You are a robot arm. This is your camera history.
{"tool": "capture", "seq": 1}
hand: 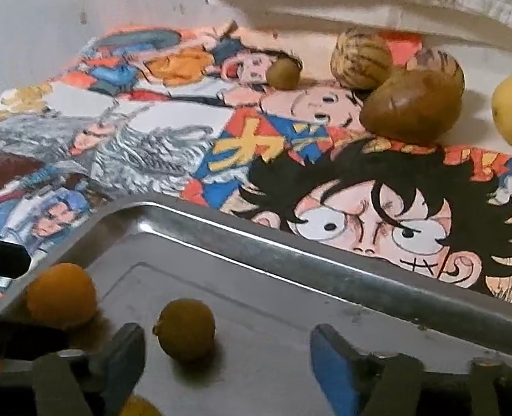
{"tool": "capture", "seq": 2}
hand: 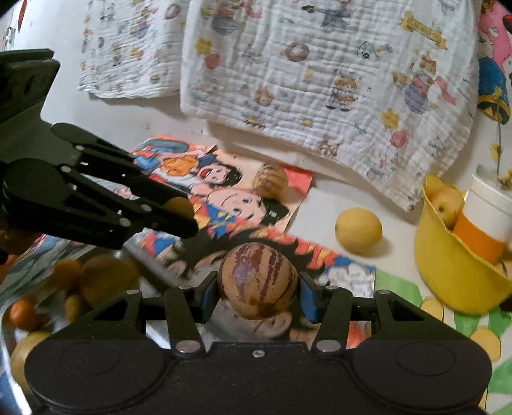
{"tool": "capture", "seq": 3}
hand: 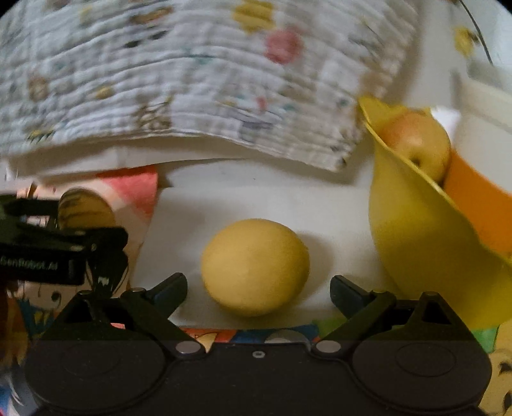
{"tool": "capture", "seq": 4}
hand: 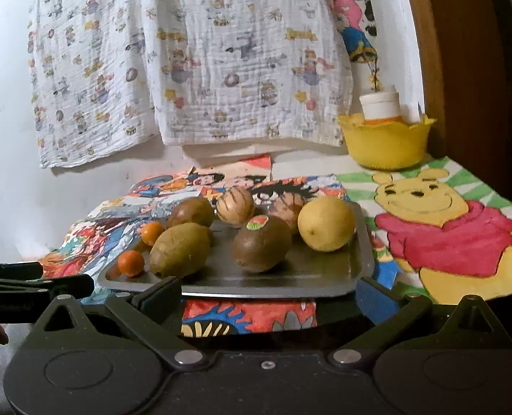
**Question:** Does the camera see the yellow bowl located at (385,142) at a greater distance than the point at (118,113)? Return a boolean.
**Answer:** False

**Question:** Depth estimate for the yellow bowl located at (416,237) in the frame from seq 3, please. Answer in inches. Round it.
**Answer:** 4in.

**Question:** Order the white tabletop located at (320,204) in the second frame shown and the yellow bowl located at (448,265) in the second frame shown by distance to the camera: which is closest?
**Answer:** The nearer one is the yellow bowl.

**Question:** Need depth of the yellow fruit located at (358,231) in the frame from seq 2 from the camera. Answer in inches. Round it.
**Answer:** 10in.

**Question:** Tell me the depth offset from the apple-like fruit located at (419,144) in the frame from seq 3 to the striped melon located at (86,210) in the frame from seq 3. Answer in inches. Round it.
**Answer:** by 1in

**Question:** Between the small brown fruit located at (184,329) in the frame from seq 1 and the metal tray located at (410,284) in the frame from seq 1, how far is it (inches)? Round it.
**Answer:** Looks like 4in.

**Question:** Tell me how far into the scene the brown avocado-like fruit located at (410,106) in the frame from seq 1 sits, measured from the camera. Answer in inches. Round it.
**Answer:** It's roughly 12in from the lens.

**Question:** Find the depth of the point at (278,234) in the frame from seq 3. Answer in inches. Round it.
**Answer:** Its depth is about 5in.

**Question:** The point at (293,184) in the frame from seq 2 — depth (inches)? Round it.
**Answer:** I'd estimate 16in.

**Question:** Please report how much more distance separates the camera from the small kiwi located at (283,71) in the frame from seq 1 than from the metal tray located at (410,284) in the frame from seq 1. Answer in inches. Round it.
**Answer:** Just about 7in.

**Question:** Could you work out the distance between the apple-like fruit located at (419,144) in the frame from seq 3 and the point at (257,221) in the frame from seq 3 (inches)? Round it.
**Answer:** roughly 4in

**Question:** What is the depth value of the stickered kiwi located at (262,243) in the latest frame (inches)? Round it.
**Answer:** 9in, roughly.

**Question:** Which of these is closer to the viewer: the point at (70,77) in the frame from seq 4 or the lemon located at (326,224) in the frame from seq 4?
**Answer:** The lemon located at (326,224) in the frame from seq 4 is closer to the camera.

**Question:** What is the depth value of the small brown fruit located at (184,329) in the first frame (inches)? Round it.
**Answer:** The depth is 8in.

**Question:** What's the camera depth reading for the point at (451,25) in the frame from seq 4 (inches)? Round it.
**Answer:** About 14in.

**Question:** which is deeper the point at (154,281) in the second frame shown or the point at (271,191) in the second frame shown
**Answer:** It's the point at (271,191) in the second frame shown.

